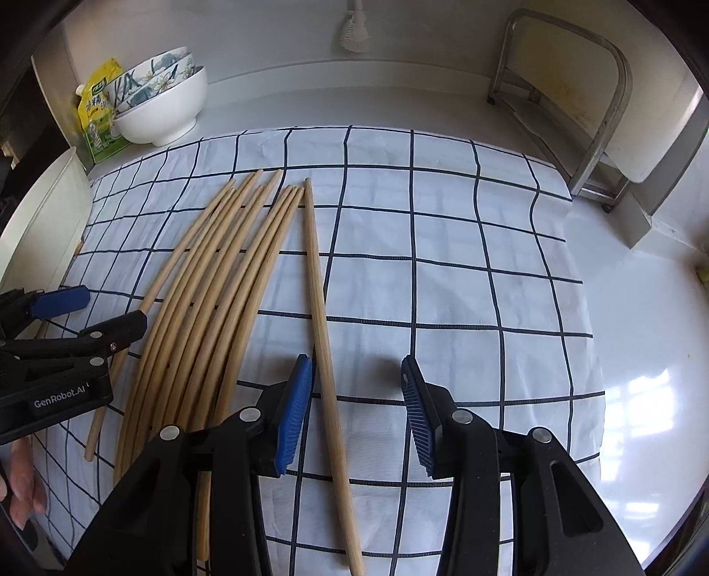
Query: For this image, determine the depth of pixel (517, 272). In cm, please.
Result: roughly 14.8 centimetres
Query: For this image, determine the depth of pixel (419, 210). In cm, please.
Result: roughly 17.0 centimetres
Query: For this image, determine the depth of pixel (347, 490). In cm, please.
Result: roughly 10.0 centimetres
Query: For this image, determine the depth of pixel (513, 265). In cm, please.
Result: roughly 15.0 centimetres
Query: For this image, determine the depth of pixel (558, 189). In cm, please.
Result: roughly 15.0 centimetres
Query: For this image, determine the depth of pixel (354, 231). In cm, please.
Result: roughly 16.2 centimetres
